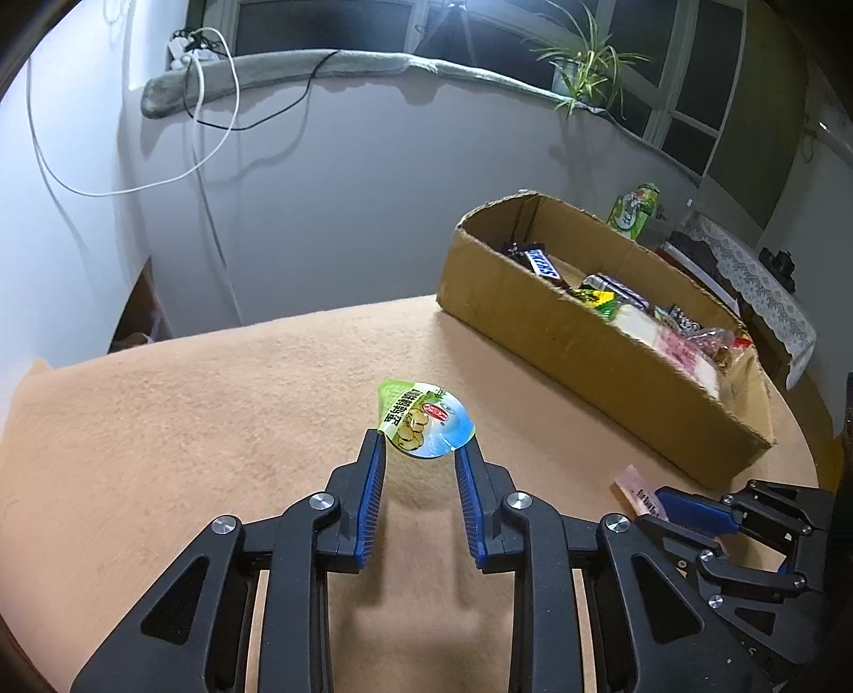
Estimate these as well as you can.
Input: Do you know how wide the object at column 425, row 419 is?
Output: It's about 34 millimetres across.
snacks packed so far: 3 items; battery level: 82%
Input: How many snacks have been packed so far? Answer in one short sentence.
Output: So far, 3 items have been packed.
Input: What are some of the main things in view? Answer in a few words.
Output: Gripper arms, snack box, small packet, potted plant, cables
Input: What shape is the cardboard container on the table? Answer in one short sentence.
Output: It is a long, open-topped rectangular box.
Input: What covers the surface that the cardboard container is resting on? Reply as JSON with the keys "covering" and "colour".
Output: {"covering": "cloth", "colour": "tan"}
